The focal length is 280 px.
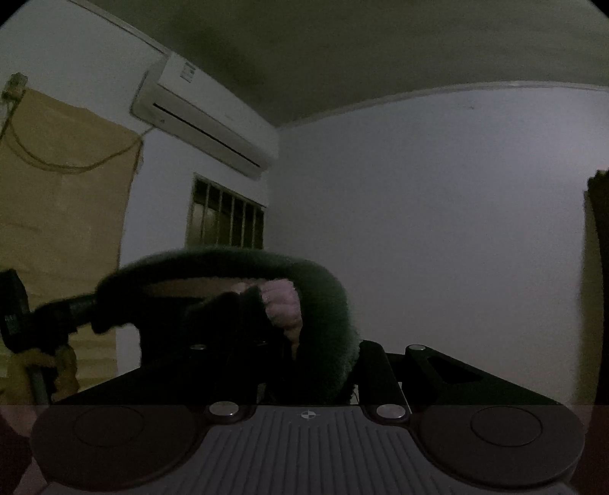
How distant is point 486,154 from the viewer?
1012 mm

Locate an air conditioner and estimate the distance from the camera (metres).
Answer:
(206, 114), 0.908 metres

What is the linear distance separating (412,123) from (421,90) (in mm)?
203

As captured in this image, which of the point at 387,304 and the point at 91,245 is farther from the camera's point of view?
the point at 387,304

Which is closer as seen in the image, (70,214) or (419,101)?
(70,214)

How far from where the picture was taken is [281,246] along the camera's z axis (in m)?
1.521

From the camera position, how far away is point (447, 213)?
3.648 feet

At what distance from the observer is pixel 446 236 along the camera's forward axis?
3.665 feet

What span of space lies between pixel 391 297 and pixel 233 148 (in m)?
0.971

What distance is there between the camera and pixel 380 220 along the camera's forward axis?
1.266 meters

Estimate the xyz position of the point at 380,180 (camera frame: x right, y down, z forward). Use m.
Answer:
(0.329, -0.383, 1.273)

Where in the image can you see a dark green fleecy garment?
(327,300)

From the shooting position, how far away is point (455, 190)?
1094 mm

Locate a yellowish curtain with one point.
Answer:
(65, 198)

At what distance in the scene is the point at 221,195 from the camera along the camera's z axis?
1.299 meters

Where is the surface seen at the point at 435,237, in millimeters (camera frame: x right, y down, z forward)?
(543, -103, 1142)

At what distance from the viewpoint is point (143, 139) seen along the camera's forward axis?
2.904 feet

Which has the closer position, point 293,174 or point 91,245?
point 91,245

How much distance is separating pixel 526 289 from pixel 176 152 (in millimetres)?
1602

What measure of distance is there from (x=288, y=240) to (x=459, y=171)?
93.1cm

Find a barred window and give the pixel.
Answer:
(228, 219)
